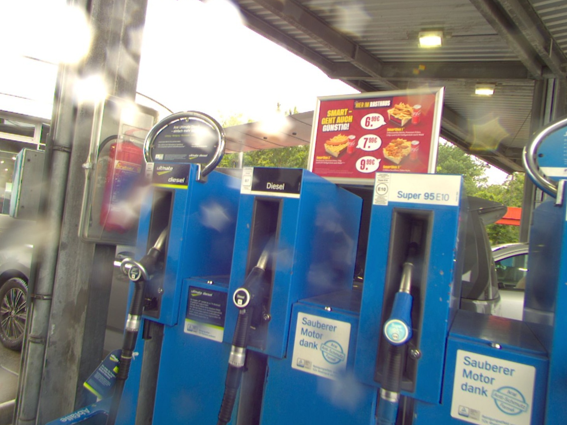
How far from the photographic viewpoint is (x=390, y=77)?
1392 mm

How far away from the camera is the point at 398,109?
128 cm

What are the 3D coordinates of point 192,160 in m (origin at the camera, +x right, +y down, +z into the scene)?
(-0.29, -0.16, 1.29)

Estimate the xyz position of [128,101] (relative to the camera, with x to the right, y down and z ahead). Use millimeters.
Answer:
(-694, -477, 1784)

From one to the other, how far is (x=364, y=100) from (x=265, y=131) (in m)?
12.8

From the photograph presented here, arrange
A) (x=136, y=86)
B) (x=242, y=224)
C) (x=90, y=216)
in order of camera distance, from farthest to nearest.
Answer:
(x=136, y=86), (x=90, y=216), (x=242, y=224)

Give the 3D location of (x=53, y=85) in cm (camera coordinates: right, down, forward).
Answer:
(-119, -64, 204)

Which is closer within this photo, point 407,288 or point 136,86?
point 136,86

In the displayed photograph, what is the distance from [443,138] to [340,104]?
0.40 m

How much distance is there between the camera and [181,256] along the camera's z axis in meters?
2.91

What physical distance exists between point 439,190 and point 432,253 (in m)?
1.07

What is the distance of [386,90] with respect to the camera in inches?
56.4

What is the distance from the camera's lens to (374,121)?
147 cm

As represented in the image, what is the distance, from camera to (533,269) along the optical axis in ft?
4.72

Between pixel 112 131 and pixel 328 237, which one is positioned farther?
pixel 112 131

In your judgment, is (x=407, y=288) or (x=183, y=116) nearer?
(x=183, y=116)

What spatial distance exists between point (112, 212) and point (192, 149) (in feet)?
2.03

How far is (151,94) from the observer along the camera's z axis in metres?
1.85

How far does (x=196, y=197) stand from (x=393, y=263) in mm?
1199

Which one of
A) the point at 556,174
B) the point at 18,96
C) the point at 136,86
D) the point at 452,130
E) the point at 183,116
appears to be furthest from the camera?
the point at 18,96

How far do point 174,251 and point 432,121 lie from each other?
6.46 ft

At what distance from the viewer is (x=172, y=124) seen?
1460 millimetres

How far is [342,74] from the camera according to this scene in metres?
1.41
